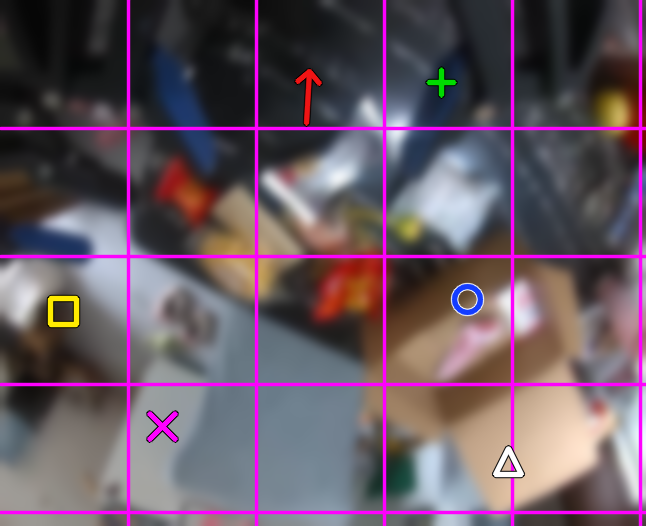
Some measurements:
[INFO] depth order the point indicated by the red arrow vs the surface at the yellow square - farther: the surface at the yellow square
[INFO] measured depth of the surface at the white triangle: 360 mm
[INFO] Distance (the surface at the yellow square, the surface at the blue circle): 2047 mm
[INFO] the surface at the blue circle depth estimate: 290 mm
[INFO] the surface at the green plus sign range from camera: 73 mm
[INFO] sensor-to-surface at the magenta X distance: 1206 mm
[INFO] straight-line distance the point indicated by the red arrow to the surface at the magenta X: 1589 mm
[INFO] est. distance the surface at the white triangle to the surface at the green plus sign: 558 mm
